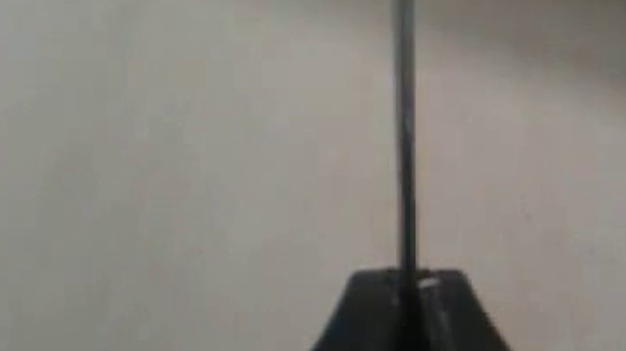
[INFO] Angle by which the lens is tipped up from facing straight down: 15°
